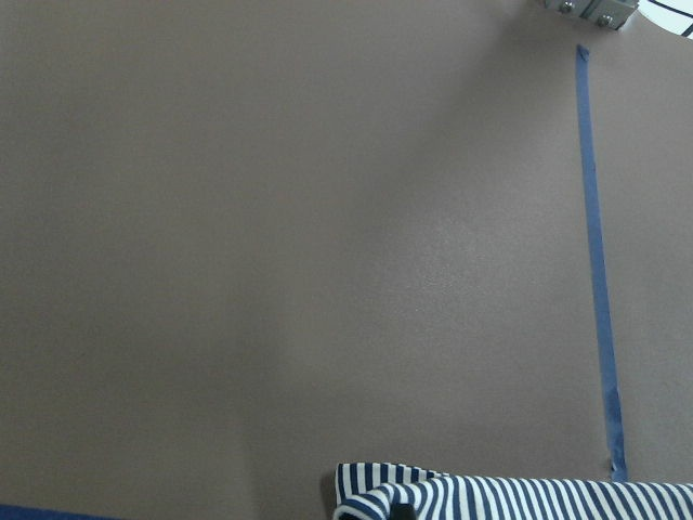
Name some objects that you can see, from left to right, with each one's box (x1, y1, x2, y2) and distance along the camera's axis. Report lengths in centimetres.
1. striped cloth: [334, 463, 693, 520]; 22.1 cm
2. blue tape strip: [576, 46, 628, 482]; 27.3 cm

